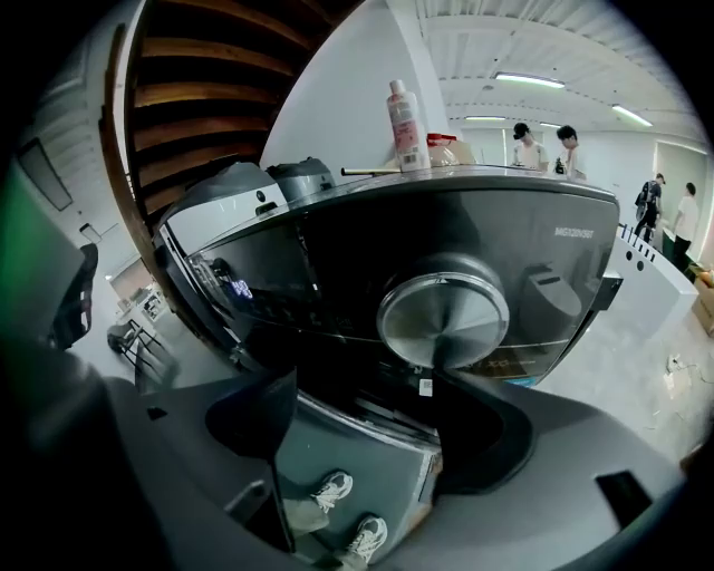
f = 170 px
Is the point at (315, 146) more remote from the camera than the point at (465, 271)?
Yes.
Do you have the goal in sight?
No.
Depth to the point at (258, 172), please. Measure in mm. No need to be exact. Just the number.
604
